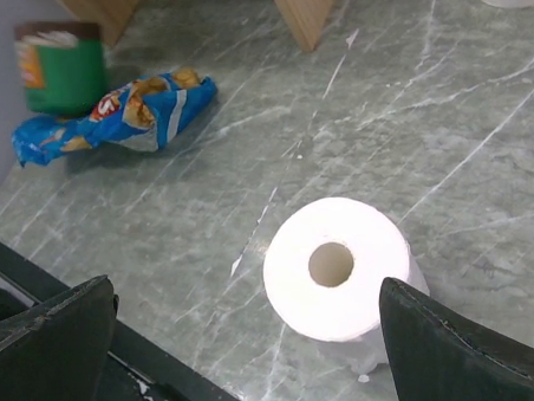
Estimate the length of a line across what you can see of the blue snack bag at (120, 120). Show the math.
Physical size ~ 28.5 cm
Edges: (14, 148), (211, 98)
Apparent size = sqrt((211 - 14)**2 + (148 - 98)**2) = 203 px
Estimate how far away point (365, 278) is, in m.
0.324
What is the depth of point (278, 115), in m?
0.555
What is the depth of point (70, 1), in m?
0.699
